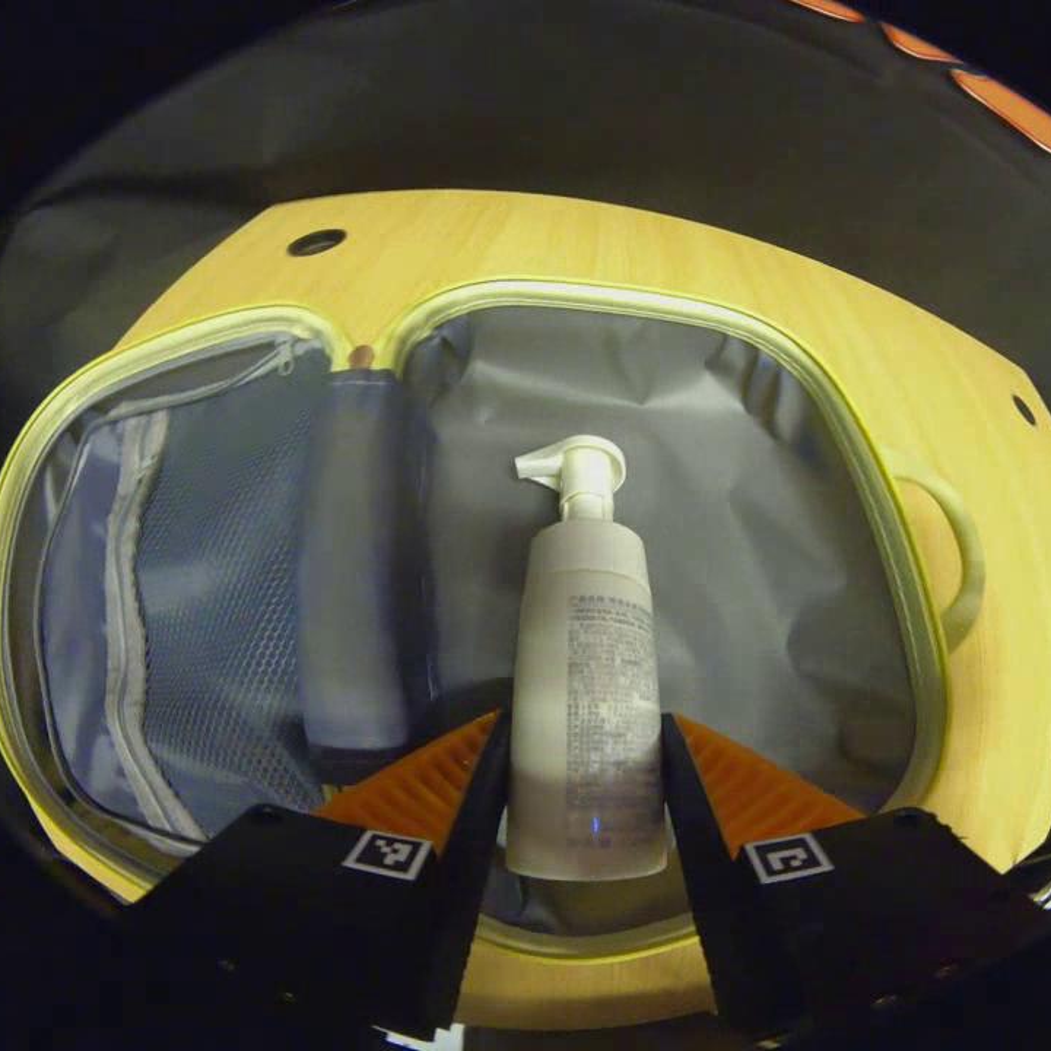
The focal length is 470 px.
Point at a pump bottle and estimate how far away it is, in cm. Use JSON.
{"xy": [586, 685], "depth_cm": 12.7}
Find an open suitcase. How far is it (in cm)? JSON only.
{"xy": [678, 440], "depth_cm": 24.6}
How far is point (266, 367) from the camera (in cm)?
17.6
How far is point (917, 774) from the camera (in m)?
0.131
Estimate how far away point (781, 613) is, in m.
0.208
